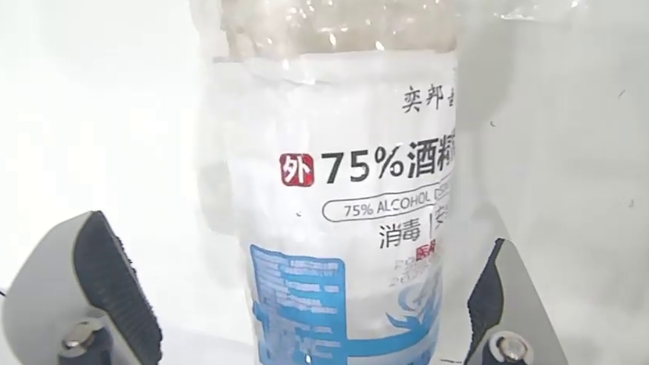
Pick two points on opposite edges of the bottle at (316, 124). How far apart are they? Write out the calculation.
Real span ≈ 5.2 cm
Edge pixels: (224, 124), (454, 124)
Span in pixels = 454 - 224 = 230 px
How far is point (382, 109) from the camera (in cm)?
7.4
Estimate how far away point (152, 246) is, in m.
0.17
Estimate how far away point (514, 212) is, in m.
0.14
